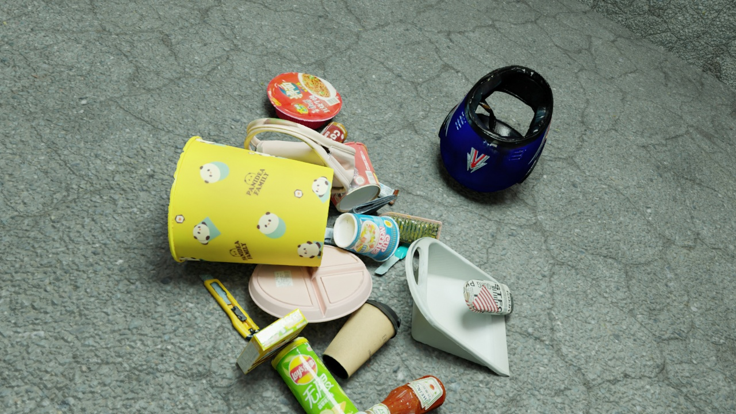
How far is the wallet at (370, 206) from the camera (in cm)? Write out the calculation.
Edges: (352, 213), (395, 194)
Actual size parallel to the image plane ≈ 10.2 cm
Apparent size = √((395 − 352)² + (213 − 194)²) = 47 px
Focal length ≈ 530 px
Distance = focal length × actual size ÷ apparent size = 530 × 10.2 ÷ 47 = 115.0 cm
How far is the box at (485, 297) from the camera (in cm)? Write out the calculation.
Edges: (463, 295), (512, 299)
Actual size parallel to the image plane ≈ 9.8 cm
Apparent size = √((512 − 463)² + (299 − 295)²) = 49 px
Distance = focal length × actual size ÷ apparent size = 530 × 9.8 ÷ 49 = 106.0 cm
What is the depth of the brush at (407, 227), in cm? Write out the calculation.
Edges: (380, 215), (441, 227)
Actual size parallel to the image plane ≈ 13.7 cm
Apparent size = √((441 − 380)² + (227 − 215)²) = 62 px
Distance = focal length × actual size ÷ apparent size = 530 × 13.7 ÷ 62 = 117.1 cm
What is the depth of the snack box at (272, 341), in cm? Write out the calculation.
Edges: (237, 364), (303, 315)
Actual size parallel to the image plane ≈ 13.5 cm
Apparent size = √((303 − 237)² + (364 − 315)²) = 82 px
Distance = focal length × actual size ÷ apparent size = 530 × 13.5 ÷ 82 = 87.3 cm
